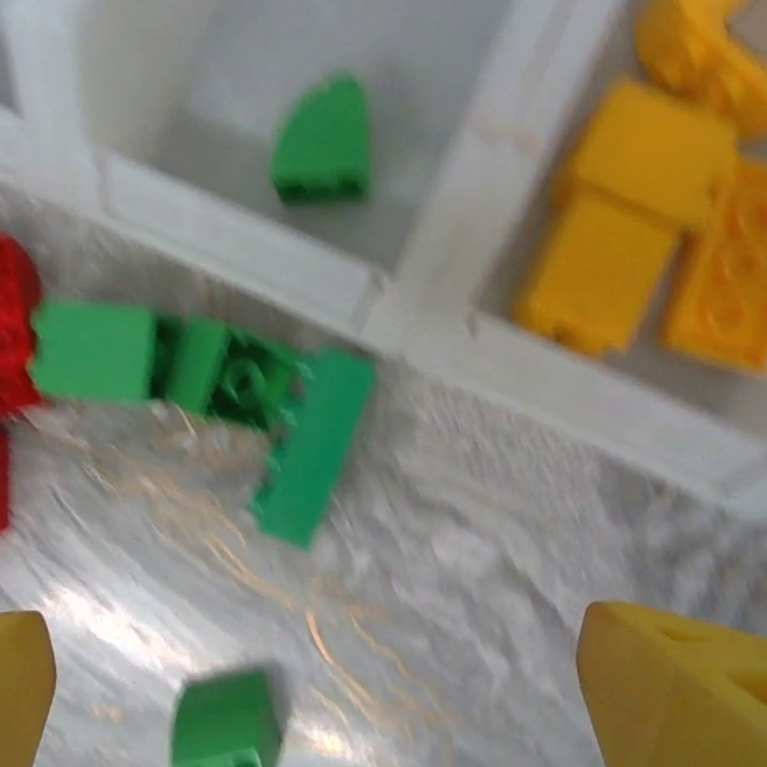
If objects were handed over in order from the top of the image to the bottom, which of the green lego at (319, 165) or the small orange plastic brick at (733, 289) would be handed over last?
The small orange plastic brick

If a sheet were pulled sideways across the picture so it covered the orange lego at (752, 61) before the green lego at (319, 165), which side would it come from, left or right?
Right

A gripper sweeps horizontally across the image from the left edge to the right edge. Which does it pass first, the orange lego at (752, 61) or the green lego at (319, 165)?
The green lego

